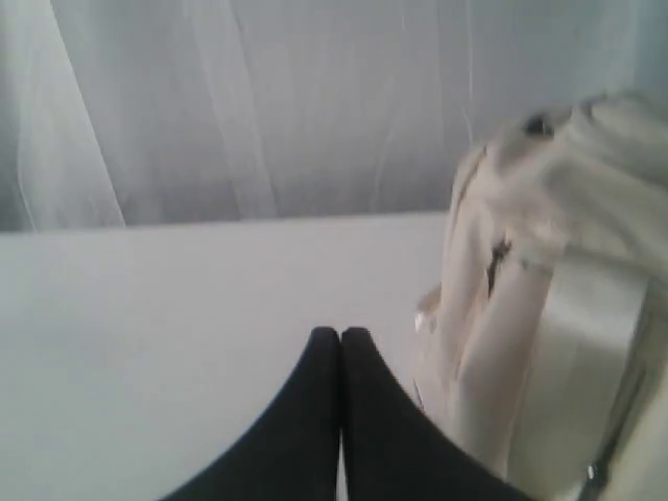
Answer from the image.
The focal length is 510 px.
| the bag at (543, 303) L/R | Right |
| fingertips to the bag at (543, 303) along approach axis | 116 mm |
